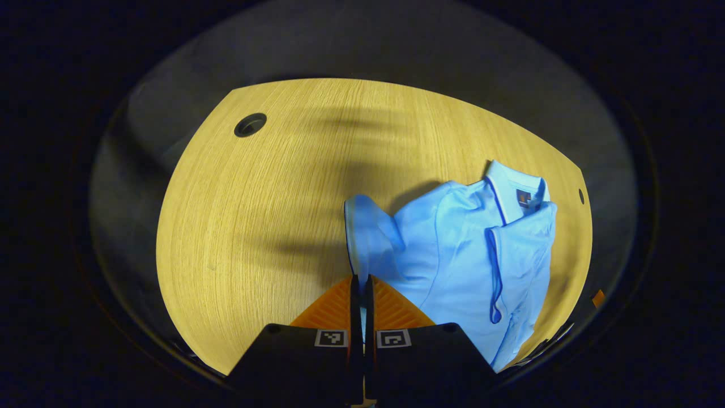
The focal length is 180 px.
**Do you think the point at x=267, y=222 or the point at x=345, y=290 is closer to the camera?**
point at x=345, y=290

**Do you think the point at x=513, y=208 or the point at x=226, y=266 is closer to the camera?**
point at x=226, y=266

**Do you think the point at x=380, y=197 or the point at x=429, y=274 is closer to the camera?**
point at x=429, y=274

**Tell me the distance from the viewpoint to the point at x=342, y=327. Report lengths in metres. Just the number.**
0.075

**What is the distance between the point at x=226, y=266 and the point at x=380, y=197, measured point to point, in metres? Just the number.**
0.216

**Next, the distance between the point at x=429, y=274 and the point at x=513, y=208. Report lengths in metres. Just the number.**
0.170

